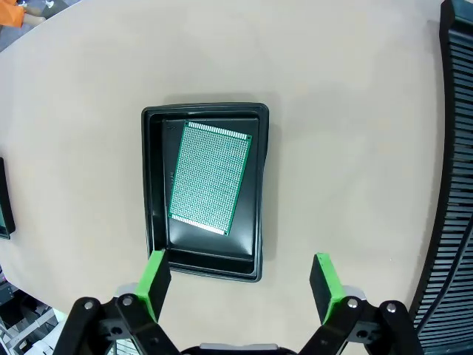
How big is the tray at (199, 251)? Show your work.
Physical size ≈ 18.8 cm
Opposite edges: (205, 103), (205, 275)
Size in the image = 275 − 103 = 172 px
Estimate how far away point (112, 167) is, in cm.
33.2
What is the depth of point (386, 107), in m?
0.24
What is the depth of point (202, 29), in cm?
26.8
